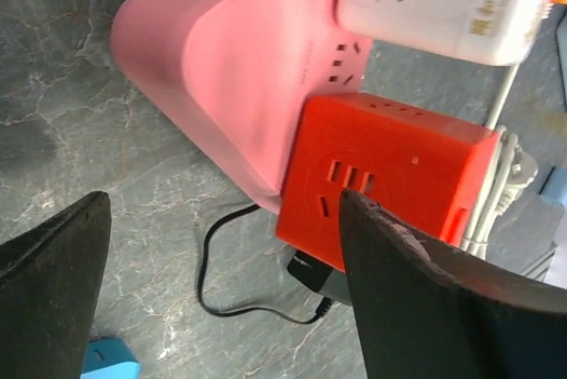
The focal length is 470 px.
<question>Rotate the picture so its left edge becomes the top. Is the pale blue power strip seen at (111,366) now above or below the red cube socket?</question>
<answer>above</answer>
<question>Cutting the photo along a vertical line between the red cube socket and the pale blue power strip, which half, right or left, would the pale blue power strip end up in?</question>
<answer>left</answer>
